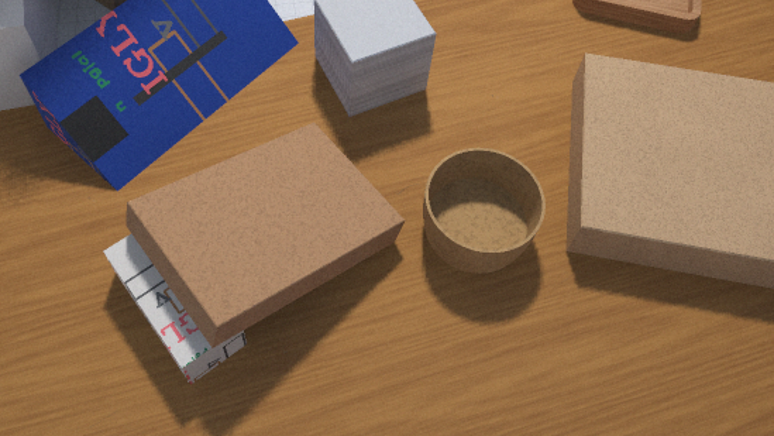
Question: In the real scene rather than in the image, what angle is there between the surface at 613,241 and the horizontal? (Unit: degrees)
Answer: 90

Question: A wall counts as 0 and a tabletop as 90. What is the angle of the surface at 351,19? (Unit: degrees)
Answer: 90

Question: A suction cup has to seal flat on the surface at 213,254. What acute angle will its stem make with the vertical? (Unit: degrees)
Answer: 15

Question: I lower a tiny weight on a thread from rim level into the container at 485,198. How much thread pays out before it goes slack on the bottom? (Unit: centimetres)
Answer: 2.6

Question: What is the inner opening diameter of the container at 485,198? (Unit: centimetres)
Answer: 5.8

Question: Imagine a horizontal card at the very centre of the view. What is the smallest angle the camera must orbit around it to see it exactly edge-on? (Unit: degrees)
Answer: 62

